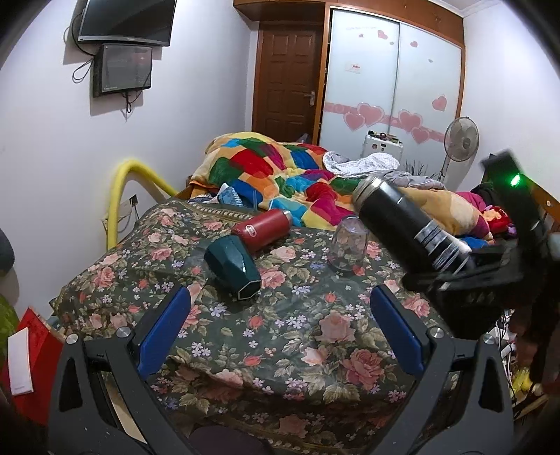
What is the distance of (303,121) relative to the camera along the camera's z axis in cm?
254.1

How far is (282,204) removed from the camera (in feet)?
2.307

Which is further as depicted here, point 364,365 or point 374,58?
point 374,58

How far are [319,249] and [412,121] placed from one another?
2.113 metres

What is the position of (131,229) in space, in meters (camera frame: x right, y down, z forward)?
(-0.978, 0.027, 1.166)

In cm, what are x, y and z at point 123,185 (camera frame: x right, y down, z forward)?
(-90.8, -23.3, 98.8)

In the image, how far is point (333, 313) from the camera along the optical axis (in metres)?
0.304

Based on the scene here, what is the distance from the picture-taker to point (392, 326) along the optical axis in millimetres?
82

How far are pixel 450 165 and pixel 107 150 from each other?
2942mm

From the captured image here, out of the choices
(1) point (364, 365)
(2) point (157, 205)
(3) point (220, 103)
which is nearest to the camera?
(1) point (364, 365)

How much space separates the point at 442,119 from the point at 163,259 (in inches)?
100.33

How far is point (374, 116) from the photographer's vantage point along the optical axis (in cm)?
180.8

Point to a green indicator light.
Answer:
[515, 180]

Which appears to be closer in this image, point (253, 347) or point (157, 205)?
point (253, 347)

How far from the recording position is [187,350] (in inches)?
9.40

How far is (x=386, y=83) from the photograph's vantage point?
159.2 centimetres

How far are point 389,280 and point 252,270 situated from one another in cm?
25.2

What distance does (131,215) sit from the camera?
1.160 meters
